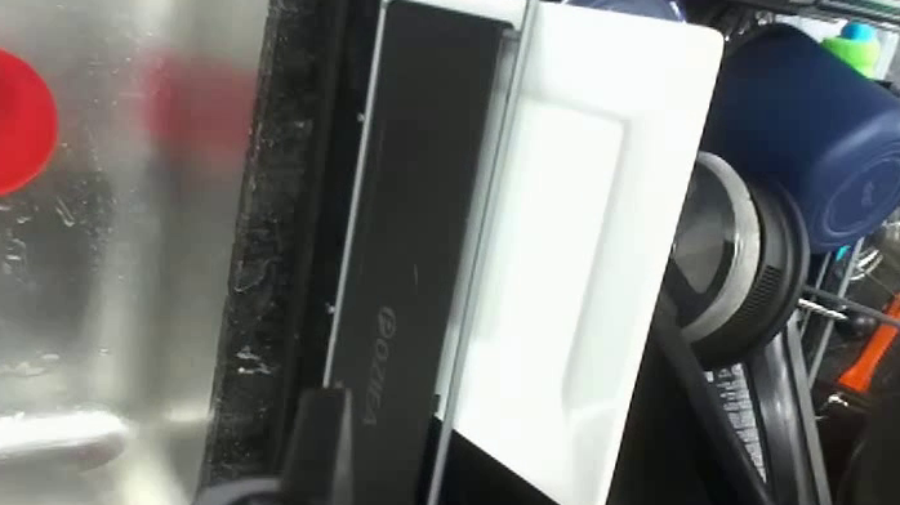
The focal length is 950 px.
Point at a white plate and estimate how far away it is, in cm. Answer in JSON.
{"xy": [619, 75], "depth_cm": 32.8}
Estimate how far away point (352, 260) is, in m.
0.464
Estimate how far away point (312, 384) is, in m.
0.518
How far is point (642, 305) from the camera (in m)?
0.334
